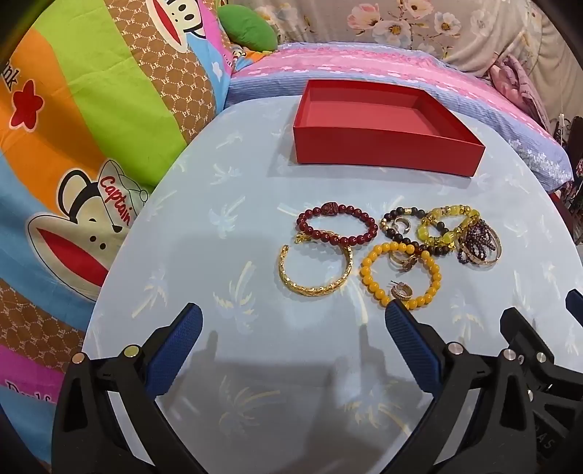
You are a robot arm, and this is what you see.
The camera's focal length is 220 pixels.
Query: Say the depth of the spot at (x=308, y=247).
Result: It's 18.8 cm away.
Query: What's the depth to the spot at (x=361, y=136)?
Result: Roughly 21.5 cm from the viewpoint.
Query: Need to know the nearer one: the spot at (x=370, y=416) or the spot at (x=351, y=182).
Result: That would be the spot at (x=370, y=416).
Query: Which has the lower depth value, the spot at (x=278, y=354) or the spot at (x=452, y=190)?
Result: The spot at (x=278, y=354), I think.
Query: What depth does the camera see the spot at (x=266, y=199) at?
Result: About 22.8 cm from the camera.
Query: How far is the spot at (x=452, y=190) away from the spot at (x=370, y=416)?
Result: Somewhere around 24.7 cm.
Query: How distant is the spot at (x=266, y=199) from the spot at (x=278, y=354)?
Result: Around 15.0 cm, point to point.
